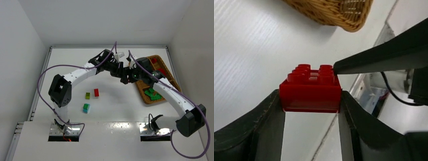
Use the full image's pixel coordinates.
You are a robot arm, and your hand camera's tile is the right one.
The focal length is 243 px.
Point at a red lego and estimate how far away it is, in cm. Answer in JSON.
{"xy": [310, 90], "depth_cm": 12.6}
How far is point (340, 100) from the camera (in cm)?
12.7
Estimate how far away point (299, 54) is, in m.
0.377
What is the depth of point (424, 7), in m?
0.657
